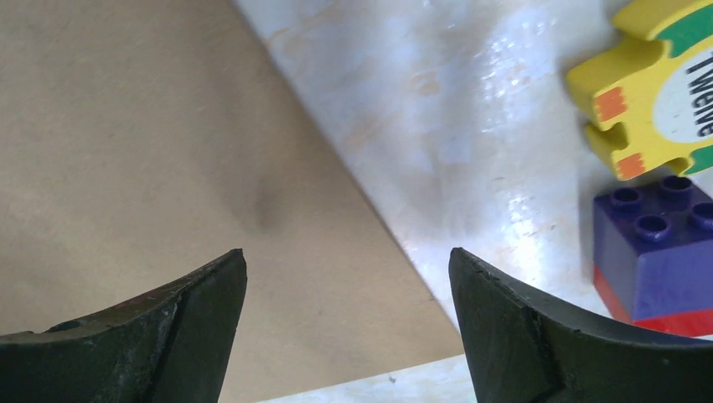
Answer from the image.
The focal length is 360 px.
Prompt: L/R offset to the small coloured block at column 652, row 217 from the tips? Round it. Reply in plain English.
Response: Measured left/right from the fingertips, the small coloured block at column 652, row 217 sits 0.11 m right.

